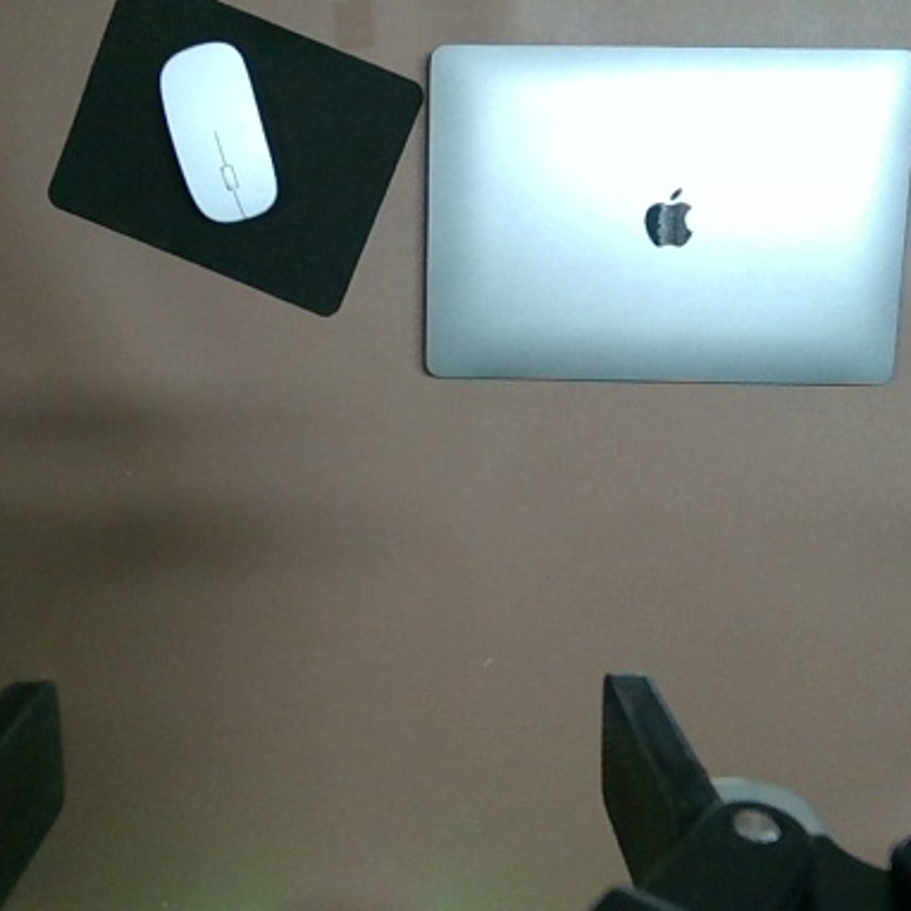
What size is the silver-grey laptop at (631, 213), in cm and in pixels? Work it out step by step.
Actual span ≈ 30.0 cm
Edges: (430, 211), (904, 218)
Span in the image = √((904 − 430)² + (218 − 211)²) = 474 px
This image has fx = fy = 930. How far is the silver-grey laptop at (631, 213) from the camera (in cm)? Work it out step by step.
Distance = focal length × actual span / span in the image = 930 × 30.0 / 474 = 58.9 cm
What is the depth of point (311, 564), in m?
0.636
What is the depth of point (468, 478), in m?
0.623
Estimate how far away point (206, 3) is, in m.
0.588
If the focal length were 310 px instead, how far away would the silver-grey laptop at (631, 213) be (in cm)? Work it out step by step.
Distance = focal length × actual span / span in the image = 310 × 30.0 / 474 = 19.6 cm
